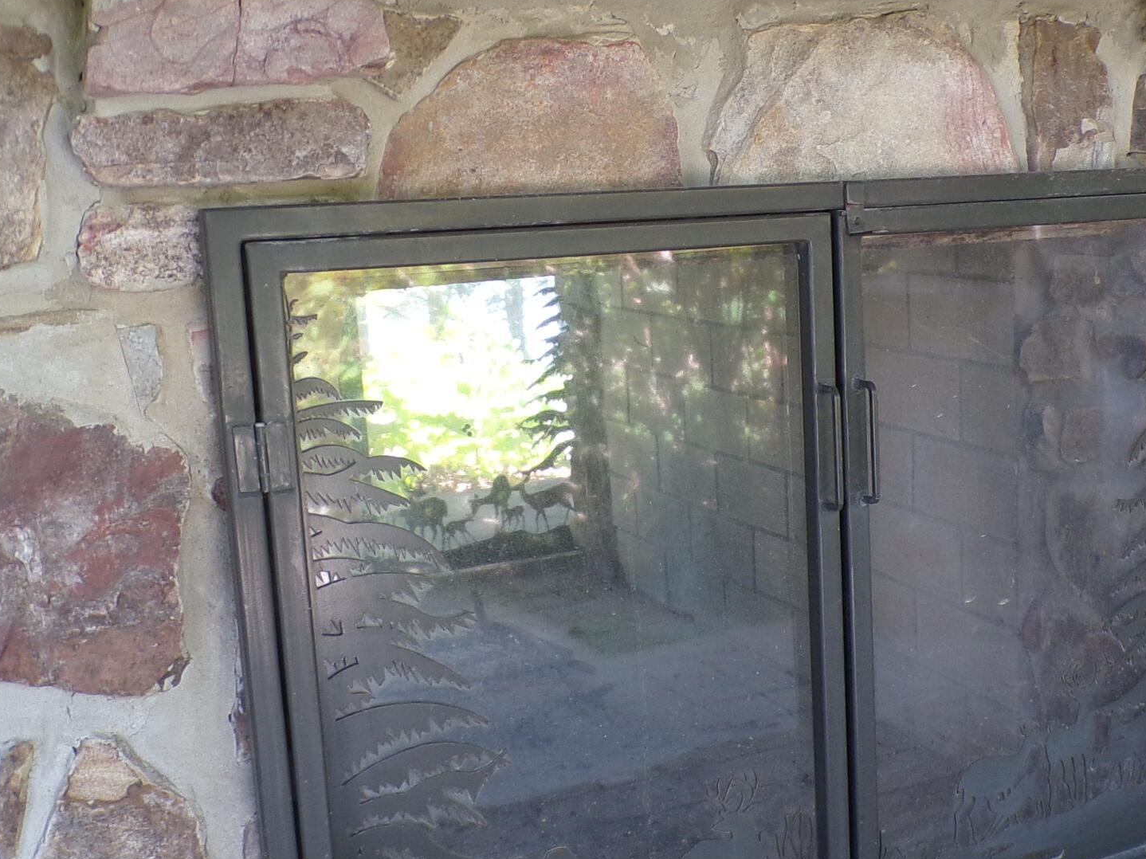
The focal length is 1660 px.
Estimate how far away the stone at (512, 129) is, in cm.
152.7
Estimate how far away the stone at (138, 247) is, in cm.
120.8
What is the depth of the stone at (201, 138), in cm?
136.4
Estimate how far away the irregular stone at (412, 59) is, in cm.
129.4
